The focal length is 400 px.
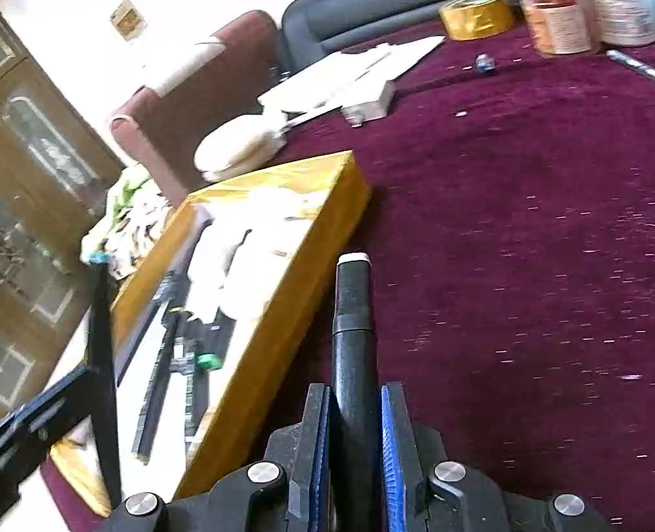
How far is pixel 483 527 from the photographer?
0.184 ft

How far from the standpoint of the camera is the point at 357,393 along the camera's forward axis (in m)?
0.111

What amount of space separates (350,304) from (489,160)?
21.6 centimetres

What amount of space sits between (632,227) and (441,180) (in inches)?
6.00

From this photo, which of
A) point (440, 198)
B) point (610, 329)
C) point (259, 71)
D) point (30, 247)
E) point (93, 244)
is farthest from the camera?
point (30, 247)

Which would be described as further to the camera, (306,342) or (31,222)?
(31,222)

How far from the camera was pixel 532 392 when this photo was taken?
0.161m

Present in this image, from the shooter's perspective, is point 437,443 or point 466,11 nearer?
point 437,443

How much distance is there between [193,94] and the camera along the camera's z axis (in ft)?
4.643

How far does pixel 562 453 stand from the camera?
13.5 cm

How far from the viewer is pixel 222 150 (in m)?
0.490

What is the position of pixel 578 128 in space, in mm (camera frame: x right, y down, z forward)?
(200, -117, 262)

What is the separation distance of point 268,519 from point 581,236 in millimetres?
222

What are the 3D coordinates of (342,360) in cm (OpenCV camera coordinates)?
(0.5, 2.9, 12.1)

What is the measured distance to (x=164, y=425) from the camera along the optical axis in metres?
0.269

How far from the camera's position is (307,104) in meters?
0.558

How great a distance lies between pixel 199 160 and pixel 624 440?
531 mm

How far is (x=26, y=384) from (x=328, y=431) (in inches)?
132.99

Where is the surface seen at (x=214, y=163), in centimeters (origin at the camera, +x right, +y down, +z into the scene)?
(-14.6, -13.3, 48.8)

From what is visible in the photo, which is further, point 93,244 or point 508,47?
point 93,244

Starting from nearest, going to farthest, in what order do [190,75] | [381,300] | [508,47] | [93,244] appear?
[381,300] < [508,47] < [190,75] < [93,244]

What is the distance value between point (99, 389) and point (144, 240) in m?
1.894

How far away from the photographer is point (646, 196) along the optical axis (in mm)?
190
